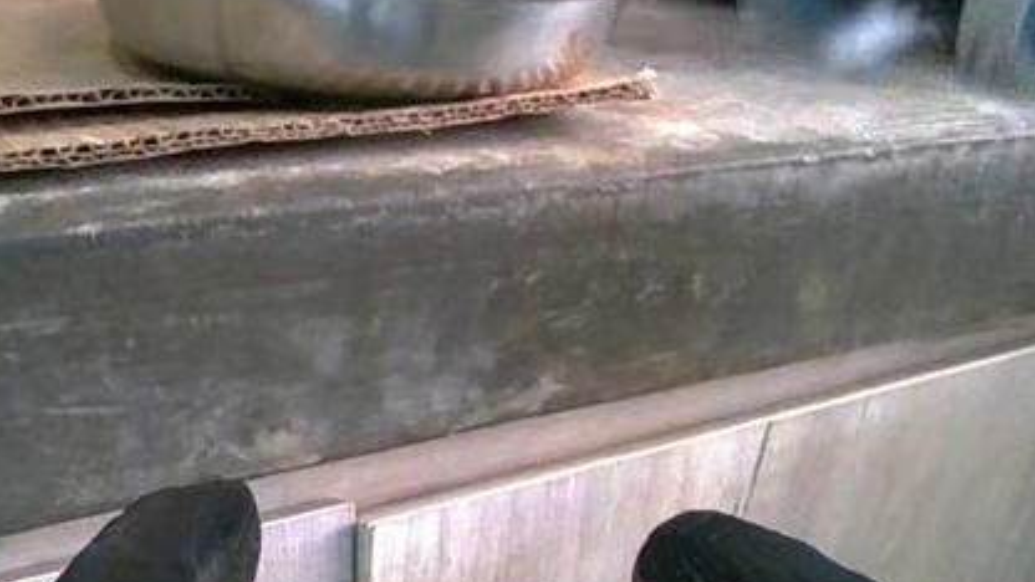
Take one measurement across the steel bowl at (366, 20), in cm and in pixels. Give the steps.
Real span ~ 14.6 cm
Edges: (100, 6), (611, 33)
Span in pixels = sqrt((611 - 100)**2 + (33 - 6)**2) = 512 px
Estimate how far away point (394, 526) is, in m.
0.285
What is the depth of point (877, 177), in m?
0.311
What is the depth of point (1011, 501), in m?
0.447
